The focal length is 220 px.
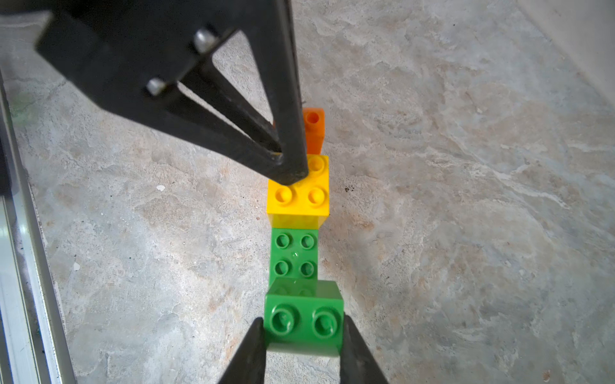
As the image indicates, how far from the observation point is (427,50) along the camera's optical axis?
0.326m

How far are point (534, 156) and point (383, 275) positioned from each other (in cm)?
25.9

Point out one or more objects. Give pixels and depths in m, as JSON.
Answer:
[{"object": "small green brick", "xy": [305, 319], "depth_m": 0.085}, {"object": "long green brick", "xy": [295, 254], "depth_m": 0.119}]

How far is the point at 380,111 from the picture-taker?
295mm

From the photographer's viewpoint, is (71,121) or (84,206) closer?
(84,206)

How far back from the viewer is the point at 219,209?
251 mm

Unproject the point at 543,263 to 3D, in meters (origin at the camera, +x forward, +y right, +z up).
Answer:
(0.249, 0.284, -0.064)

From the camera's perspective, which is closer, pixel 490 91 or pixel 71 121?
pixel 71 121

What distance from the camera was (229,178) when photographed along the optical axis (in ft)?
0.858

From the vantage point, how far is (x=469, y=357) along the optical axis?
22.1 cm

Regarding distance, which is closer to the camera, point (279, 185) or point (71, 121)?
point (279, 185)

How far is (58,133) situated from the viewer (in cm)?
27.0

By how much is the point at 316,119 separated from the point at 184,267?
0.202 metres

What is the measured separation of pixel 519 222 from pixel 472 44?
0.857 feet

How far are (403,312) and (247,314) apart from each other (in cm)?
16.5

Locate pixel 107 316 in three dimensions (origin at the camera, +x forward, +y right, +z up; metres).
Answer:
(0.218, -0.193, -0.106)

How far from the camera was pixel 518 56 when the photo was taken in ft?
1.081

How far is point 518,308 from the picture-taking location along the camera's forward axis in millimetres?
235
